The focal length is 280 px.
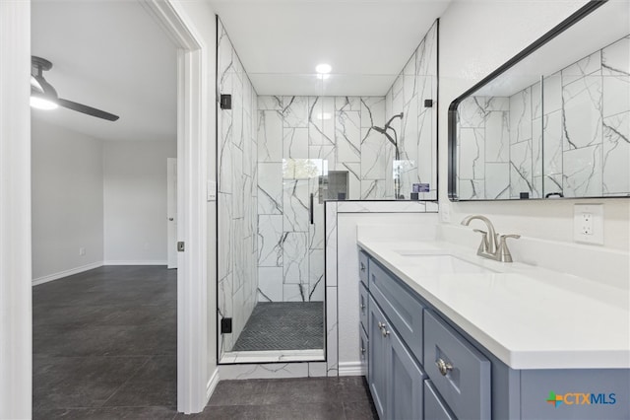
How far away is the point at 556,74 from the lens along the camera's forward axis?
102 cm

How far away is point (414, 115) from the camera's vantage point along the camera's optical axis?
2.34 meters

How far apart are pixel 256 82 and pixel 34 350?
2.93m

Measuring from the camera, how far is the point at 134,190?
5.45m

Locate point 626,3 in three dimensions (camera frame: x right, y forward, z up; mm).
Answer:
(864, 781, 572)

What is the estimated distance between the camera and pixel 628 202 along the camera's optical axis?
80 centimetres

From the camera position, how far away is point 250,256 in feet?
9.36

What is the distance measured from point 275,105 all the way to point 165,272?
359 cm

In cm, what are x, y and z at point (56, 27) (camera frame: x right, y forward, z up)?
(-185, 202, 131)

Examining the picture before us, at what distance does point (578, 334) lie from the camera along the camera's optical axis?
20.6 inches

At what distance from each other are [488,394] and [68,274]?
19.6 feet

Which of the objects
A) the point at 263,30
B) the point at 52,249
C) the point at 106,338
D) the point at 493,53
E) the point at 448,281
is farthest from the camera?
the point at 52,249

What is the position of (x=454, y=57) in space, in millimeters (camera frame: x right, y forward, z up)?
(866, 1752, 946)

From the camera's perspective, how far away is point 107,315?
297cm

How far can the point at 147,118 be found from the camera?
4156 millimetres

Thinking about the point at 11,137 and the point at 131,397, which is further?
the point at 131,397

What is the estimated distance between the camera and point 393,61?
2479 millimetres

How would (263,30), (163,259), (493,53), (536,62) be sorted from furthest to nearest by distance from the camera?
(163,259) > (263,30) > (493,53) > (536,62)

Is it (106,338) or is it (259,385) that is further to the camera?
(106,338)

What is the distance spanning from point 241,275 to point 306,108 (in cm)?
181

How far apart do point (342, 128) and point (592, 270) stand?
242 cm

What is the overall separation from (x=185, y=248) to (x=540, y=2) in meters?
1.94
